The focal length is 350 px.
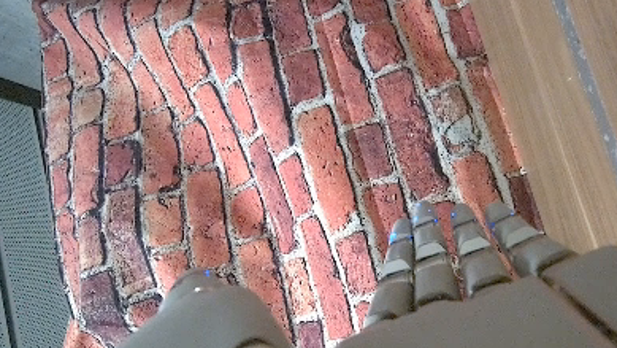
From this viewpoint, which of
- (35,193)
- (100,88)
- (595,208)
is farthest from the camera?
(35,193)

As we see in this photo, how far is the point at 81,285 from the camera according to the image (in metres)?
0.660

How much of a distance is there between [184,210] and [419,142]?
1.389 feet

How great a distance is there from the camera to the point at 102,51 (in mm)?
871

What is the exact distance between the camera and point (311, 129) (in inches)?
22.63

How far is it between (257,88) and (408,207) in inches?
12.18

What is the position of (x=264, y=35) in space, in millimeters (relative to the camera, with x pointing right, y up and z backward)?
(-67, 213, -660)

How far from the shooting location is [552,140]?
0.349m

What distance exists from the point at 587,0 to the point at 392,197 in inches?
12.78

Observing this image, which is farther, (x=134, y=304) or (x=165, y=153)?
(x=165, y=153)

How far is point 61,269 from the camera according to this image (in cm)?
73.5

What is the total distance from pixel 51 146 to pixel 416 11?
0.755 meters

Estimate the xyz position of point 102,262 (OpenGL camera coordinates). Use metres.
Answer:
(-0.340, -0.144, -0.665)

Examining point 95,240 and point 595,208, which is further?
point 95,240

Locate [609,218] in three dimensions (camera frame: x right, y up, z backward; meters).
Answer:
(0.264, -0.034, -0.264)

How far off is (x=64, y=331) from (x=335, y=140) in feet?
4.273

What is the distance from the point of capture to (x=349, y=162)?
0.544m

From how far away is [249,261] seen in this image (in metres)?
0.631

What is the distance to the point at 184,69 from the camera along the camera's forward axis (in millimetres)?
732

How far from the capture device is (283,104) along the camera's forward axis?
23.69 inches

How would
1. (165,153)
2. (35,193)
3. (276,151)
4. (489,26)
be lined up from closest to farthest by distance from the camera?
1. (489,26)
2. (276,151)
3. (165,153)
4. (35,193)

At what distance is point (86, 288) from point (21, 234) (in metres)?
0.931

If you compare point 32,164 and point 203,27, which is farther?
point 32,164
